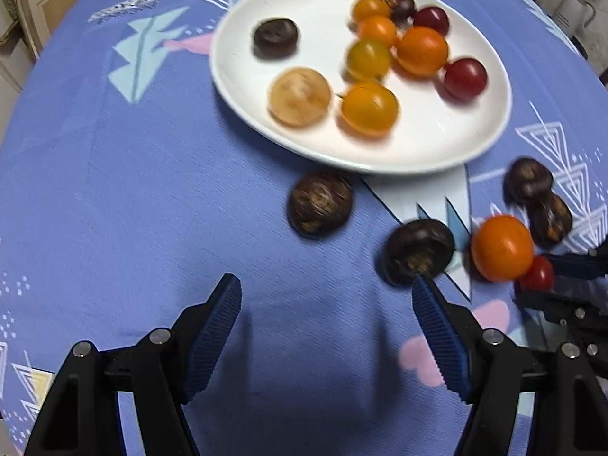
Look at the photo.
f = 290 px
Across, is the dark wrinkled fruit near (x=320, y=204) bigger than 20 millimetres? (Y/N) Y
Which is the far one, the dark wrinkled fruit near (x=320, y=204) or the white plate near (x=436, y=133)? the white plate
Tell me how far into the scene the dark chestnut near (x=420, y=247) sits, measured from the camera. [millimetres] 153 millimetres
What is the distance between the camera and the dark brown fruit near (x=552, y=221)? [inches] 6.9 inches
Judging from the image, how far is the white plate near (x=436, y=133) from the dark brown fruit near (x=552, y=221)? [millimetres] 116 millimetres
